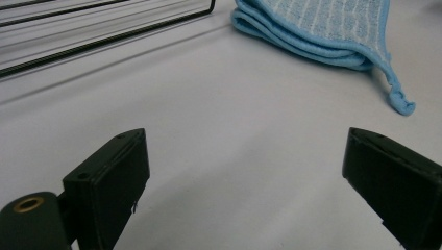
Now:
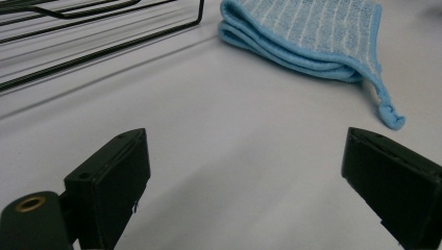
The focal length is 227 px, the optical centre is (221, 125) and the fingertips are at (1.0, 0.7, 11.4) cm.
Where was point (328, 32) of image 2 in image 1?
[339, 22]
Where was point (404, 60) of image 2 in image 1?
[412, 51]
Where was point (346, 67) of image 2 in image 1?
[357, 54]
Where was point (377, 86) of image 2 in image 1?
[388, 73]
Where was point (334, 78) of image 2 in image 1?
[345, 66]
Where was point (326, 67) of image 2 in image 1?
[338, 54]
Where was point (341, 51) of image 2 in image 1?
[352, 39]
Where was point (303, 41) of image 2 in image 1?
[315, 29]
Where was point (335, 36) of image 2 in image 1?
[345, 26]
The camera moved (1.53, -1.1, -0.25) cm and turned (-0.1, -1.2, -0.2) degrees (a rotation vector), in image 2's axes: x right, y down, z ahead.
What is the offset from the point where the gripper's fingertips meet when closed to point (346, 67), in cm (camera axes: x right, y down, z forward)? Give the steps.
Same point in image 1: (357, 54)
Lens distortion: small
With the camera's turn undone = (357, 54) rotated by (0.1, 1.2, 0.2) degrees = (364, 53)
Parallax in x = 364 - 346 = 18 px
Pixels from centre = 364 - 221 = 143 px
Depth = (focal length * move right - pixels from centre * move ahead) / parallax = (227 * 1.53 - 143 * (-0.25)) / 18 = (347.31 - (-35.75)) / 18 = 383.06 / 18 = 21.3 cm
Right of the camera: about 11.9 cm
Down from the camera: about -5.5 cm
Offset = (right, down, depth) - fingertips = (11.9, -5.5, 21.3) - (1.0, 0.7, 11.4) = (10.9, -6.2, 9.9) cm
Is that point where the fingertips would close? no
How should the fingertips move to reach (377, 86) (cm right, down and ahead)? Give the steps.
Same point in image 1: (388, 73)
Lens distortion: small
With the camera's turn undone = (388, 73) rotated by (0.1, 1.2, 0.2) degrees = (396, 72)
Parallax in x = 396 - 377 = 19 px
Pixels from centre = 396 - 221 = 175 px
Depth = (focal length * move right - pixels from centre * move ahead) / parallax = (227 * 1.53 - 175 * (-0.25)) / 19 = (347.31 - (-43.75)) / 19 = 391.06 / 19 = 20.6 cm
Right of the camera: about 14.4 cm
Down from the camera: about -3.5 cm
Offset = (right, down, depth) - fingertips = (14.4, -3.5, 20.6) - (1.0, 0.7, 11.4) = (13.4, -4.2, 9.2) cm
Is that point where the fingertips would close? no
